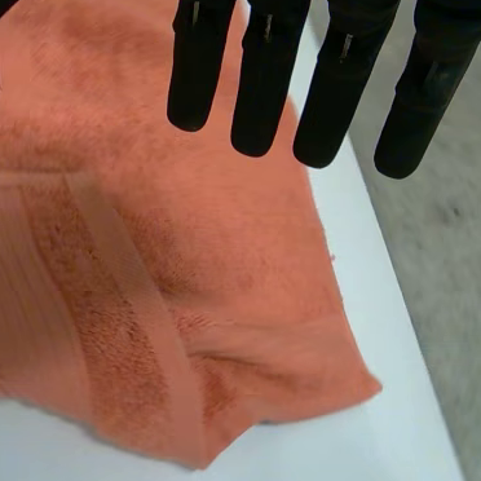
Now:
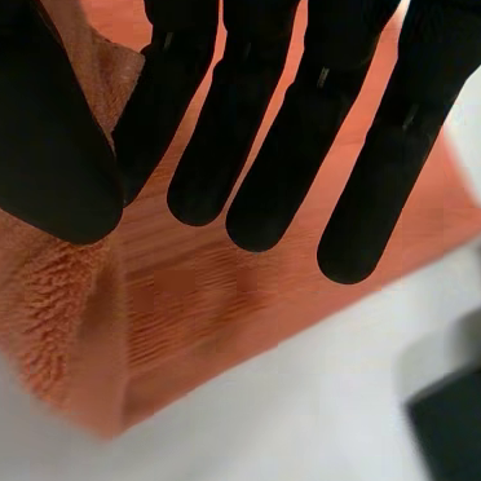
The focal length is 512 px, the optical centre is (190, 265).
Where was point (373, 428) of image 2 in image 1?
out of view
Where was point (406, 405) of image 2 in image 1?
out of view
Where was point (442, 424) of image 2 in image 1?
out of view
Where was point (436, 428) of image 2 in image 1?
out of view
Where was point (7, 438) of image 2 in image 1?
out of view
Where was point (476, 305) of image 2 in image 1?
out of view
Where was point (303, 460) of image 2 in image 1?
out of view
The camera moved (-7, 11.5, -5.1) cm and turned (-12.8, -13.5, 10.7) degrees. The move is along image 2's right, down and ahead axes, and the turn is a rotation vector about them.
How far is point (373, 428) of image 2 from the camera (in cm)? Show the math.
In image 1: out of view, so can't triangulate
Depth by eye ≈ 23.4 cm
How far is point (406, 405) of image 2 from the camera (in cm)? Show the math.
In image 1: out of view, so can't triangulate
Depth by eye ≈ 24.6 cm
